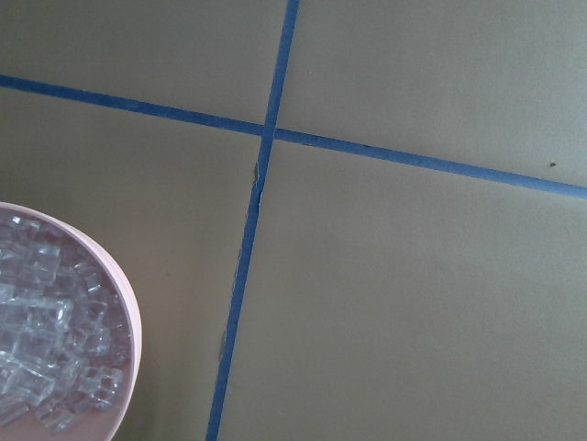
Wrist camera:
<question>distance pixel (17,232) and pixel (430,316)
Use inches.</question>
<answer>13.5 inches</answer>
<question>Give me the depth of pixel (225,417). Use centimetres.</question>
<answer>37.9 centimetres</answer>
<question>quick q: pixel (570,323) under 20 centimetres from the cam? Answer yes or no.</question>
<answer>No</answer>
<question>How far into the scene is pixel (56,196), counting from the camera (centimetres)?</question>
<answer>36.9 centimetres</answer>
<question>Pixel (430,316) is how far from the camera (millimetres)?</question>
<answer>386 millimetres</answer>
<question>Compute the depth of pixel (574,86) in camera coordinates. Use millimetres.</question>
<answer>389 millimetres</answer>
